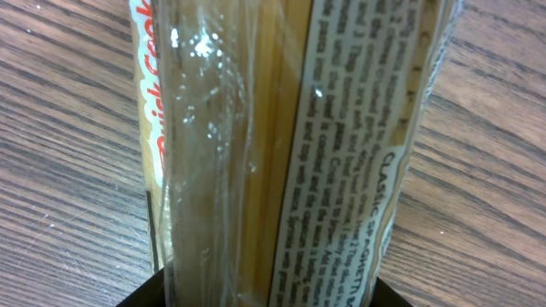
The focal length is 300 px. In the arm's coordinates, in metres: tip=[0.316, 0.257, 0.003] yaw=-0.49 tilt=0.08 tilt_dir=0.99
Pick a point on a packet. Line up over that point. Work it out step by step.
Packet: pixel (296, 77)
Where the gripper would land: (267, 251)
Gap right in the image ≈ 0.005 m
Gap up in the image ≈ 0.061 m
Image right, in the arm's axes = (cos(yaw), sin(yaw)) = (cos(-0.49), sin(-0.49)) = (0.882, -0.471)
Image up, in the arm's axes = (-sin(yaw), cos(yaw)) = (0.471, 0.882)
Move = gap right × image right + gap up × image up = 0.005 × (0.882, -0.471) + 0.061 × (0.471, 0.882) = (0.033, 0.051) m
Target = tip + move = (0.316, 0.257) + (0.033, 0.051) = (0.349, 0.308) m
Distance to move = √(0.033² + 0.051²) = 0.061 m
Already lined up (within 0.02 m)? 0.061 ≥ 0.02, so no
